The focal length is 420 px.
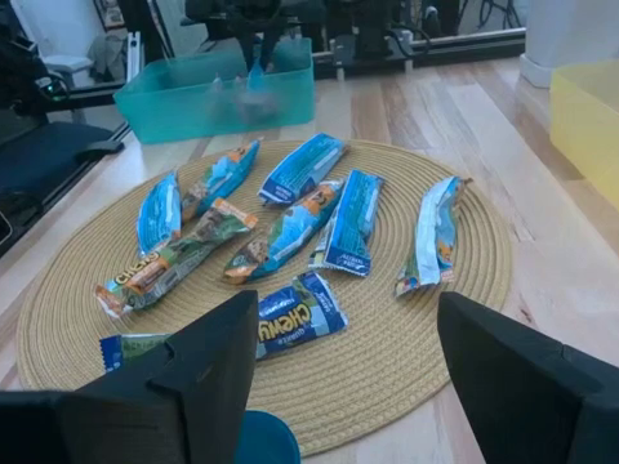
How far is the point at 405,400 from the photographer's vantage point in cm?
20.4

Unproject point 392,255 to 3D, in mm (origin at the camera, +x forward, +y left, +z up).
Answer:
(297, -59, -17)

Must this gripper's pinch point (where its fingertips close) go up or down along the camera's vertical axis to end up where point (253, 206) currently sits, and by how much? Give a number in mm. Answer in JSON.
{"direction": "up", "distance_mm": 42}

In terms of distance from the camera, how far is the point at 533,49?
21.15 inches

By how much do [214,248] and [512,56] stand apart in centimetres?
58.7

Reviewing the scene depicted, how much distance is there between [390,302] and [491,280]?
0.218ft

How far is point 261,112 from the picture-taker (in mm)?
535

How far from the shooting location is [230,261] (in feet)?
1.043

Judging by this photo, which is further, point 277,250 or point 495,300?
point 277,250

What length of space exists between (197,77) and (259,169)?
319mm

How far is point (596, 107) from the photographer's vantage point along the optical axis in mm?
320

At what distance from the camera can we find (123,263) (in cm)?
34.5

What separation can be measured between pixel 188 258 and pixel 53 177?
346 mm

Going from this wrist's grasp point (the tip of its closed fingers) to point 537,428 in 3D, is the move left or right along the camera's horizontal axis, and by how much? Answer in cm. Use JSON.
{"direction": "right", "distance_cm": 2.7}

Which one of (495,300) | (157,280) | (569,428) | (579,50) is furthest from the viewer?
(579,50)

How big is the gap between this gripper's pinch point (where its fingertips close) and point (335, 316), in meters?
0.139

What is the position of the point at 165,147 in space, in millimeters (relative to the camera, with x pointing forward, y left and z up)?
(554, 190, 111)

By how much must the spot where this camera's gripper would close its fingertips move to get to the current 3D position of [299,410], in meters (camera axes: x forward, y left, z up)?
(0.099, 0.015, -0.070)

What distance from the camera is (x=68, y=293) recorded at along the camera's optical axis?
323 mm

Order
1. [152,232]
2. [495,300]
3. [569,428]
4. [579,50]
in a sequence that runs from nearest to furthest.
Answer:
[569,428] < [495,300] < [152,232] < [579,50]

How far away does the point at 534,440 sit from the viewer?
6.9 cm

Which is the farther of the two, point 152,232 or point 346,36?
point 346,36

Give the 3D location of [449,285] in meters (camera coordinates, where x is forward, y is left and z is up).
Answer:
(0.265, -0.088, -0.034)

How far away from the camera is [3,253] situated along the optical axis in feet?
1.333

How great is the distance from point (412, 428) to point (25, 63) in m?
0.844

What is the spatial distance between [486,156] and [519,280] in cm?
18.0

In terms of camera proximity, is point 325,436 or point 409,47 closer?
point 325,436
